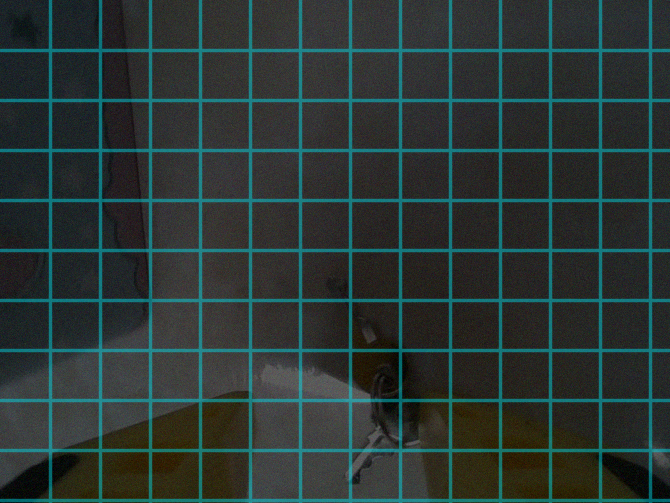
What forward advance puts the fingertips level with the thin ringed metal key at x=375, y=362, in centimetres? 0.8 centimetres.
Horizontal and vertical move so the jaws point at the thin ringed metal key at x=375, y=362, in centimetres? 0.9 centimetres right and 0.7 centimetres up, then it's aligned.
